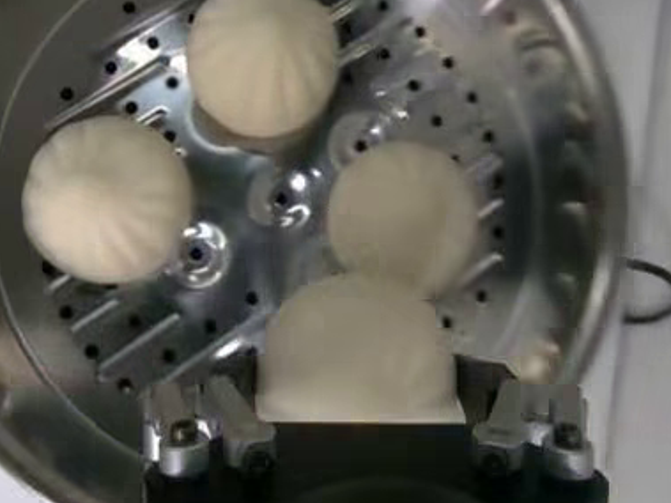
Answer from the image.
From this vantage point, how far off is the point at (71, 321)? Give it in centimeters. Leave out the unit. 28.1
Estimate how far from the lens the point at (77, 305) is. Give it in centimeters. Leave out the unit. 28.2
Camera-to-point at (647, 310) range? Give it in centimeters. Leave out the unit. 47.4
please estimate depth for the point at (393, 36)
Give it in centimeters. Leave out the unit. 30.9
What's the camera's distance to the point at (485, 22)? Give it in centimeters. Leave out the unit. 28.8
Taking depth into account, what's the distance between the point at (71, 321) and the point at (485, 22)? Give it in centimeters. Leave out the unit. 25.3
